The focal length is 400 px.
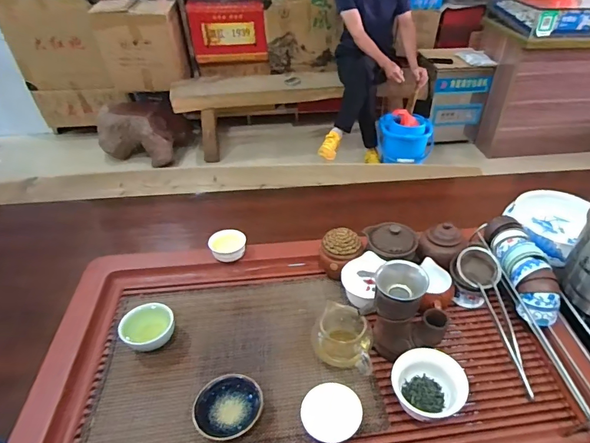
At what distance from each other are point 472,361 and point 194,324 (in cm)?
43.4

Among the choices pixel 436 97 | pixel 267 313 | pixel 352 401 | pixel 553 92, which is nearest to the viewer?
pixel 352 401

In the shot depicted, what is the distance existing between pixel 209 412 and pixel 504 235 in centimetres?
53.2

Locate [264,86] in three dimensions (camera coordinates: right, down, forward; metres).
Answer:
(-0.179, -0.826, 2.585)

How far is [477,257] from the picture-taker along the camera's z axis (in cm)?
63.4

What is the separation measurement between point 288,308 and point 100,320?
0.954 ft

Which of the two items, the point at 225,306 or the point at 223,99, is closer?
the point at 225,306

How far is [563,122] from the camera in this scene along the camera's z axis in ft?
7.733

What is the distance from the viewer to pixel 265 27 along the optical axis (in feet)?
8.658

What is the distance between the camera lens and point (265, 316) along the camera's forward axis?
0.648m

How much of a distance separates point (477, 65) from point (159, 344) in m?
2.501

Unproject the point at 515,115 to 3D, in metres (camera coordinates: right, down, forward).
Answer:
(1.336, -0.638, 2.321)

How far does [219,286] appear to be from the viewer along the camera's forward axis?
2.348ft

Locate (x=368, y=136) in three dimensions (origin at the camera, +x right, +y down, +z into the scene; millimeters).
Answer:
(466, -524, 2495)

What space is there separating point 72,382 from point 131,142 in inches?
84.32

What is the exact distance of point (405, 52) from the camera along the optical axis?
2367 millimetres

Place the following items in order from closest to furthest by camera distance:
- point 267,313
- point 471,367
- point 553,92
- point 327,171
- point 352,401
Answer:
point 352,401
point 471,367
point 267,313
point 327,171
point 553,92

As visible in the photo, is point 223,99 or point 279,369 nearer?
point 279,369

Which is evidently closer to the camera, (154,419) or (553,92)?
(154,419)

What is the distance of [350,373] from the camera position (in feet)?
1.783

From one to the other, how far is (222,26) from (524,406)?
2.719 m

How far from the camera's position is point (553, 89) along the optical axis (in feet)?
7.262

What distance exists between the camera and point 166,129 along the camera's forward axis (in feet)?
8.790
